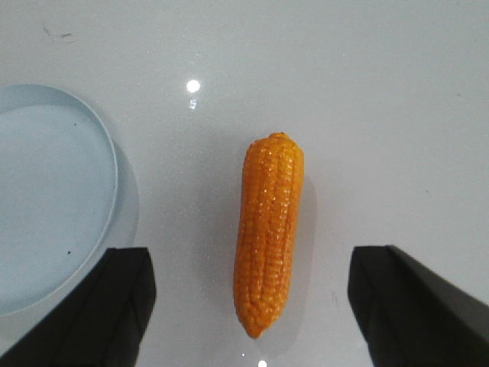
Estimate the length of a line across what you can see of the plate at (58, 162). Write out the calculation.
Physical size ≈ 16.3 cm
Edge pixels: (58, 89), (58, 287)
Size in the image = 287 - 89 = 198 px
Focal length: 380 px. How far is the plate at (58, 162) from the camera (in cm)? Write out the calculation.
Depth = focal length · physical size / size in the image = 380 · 16.3 / 198 = 31.3 cm
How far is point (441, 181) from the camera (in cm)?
28.6
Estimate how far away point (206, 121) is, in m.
0.317
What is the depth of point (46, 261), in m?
0.297
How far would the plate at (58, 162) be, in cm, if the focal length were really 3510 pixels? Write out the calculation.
Depth = focal length · physical size / size in the image = 3510 · 16.3 / 198 = 289.0 cm
